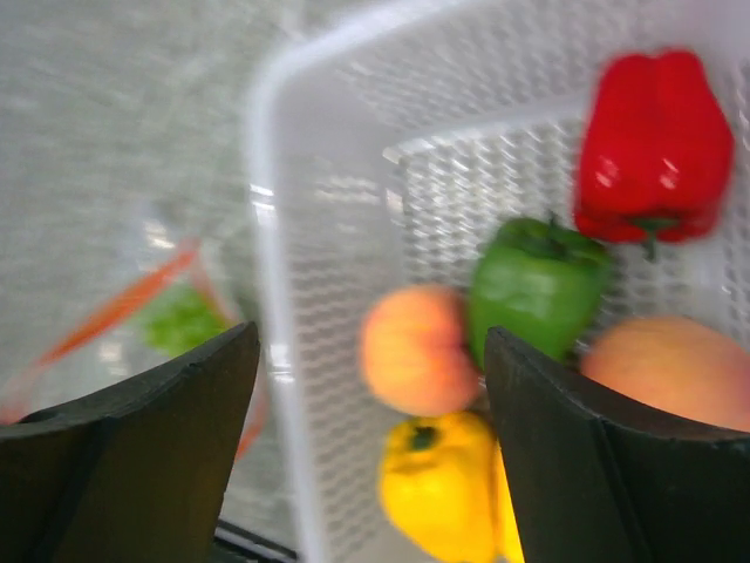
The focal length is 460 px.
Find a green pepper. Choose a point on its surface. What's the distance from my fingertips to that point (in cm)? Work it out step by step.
Where the fingertips would meet: pixel (367, 336), depth ≈ 14.9 cm
Green pepper: pixel (543, 276), depth ≈ 21.9 cm
Forward = object depth − fingertip depth = 21.9 − 14.9 = 7.0 cm
Right of the fingertips ≈ 8.1 cm
Down from the fingertips ≈ -2.0 cm
Total distance = √(forward² + right² + down²) = √(7.0² + 8.1² + (-2.0)²) = 10.9 cm
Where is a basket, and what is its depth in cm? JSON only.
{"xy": [417, 126], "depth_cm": 30.5}
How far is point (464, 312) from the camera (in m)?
0.265
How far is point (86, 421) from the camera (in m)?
0.073
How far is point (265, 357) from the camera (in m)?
0.400
